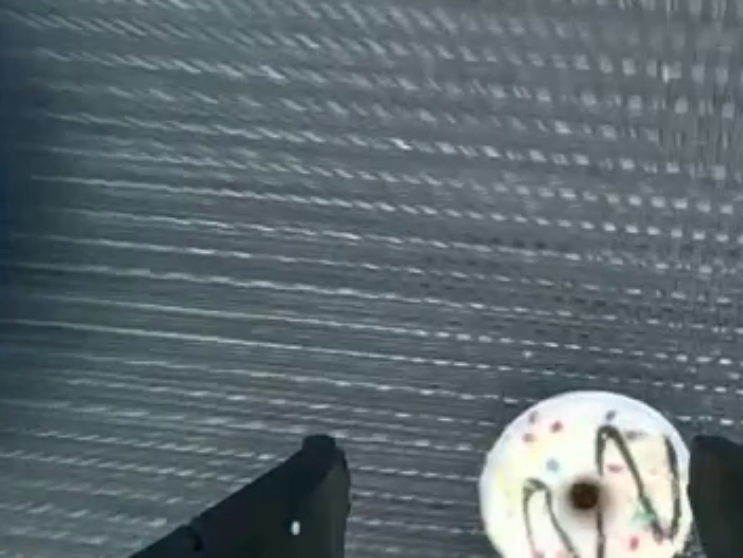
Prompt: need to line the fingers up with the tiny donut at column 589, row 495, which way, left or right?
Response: right

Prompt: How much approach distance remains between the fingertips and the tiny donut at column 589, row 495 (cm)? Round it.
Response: 4 centimeters

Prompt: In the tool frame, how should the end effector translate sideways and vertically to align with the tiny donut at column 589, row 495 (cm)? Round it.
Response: 2 centimeters right; 3 centimeters down

